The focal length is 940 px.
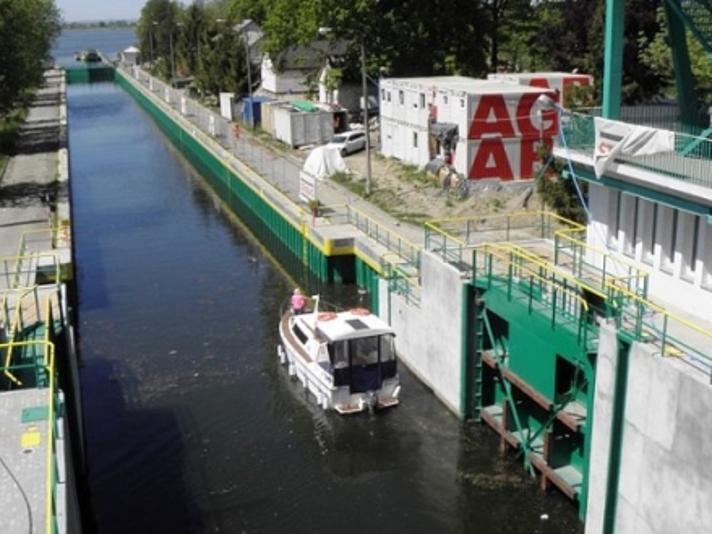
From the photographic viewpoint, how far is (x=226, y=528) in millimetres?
19241

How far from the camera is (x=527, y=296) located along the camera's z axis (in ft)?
67.2

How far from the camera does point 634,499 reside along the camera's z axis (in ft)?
53.3

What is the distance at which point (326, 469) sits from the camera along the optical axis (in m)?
21.7

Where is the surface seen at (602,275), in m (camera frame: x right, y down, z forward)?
(5.30, 0.18, 20.06)

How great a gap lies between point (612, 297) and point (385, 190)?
25.9m

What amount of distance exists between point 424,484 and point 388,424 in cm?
302

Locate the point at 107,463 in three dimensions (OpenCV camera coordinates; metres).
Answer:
(-5.87, 4.65, 22.12)

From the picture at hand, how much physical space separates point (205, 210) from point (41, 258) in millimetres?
21766

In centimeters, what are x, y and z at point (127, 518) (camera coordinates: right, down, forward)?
(-484, 533, 1976)

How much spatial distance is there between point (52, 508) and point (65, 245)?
23.7 m

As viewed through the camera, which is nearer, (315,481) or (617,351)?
(617,351)

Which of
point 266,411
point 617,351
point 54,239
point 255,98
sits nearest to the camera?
point 617,351

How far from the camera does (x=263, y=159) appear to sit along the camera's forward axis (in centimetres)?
5366

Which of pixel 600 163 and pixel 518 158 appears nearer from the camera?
pixel 600 163

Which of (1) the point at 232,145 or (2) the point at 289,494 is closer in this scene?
(2) the point at 289,494

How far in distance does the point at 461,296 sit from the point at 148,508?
8729 mm

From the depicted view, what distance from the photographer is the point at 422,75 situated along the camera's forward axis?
57521mm

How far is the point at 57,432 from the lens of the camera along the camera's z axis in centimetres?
1430

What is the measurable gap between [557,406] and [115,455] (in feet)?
34.8

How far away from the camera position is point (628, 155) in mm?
18554

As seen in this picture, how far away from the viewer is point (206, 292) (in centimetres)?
3538

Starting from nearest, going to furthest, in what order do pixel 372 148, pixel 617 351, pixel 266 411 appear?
pixel 617 351 < pixel 266 411 < pixel 372 148
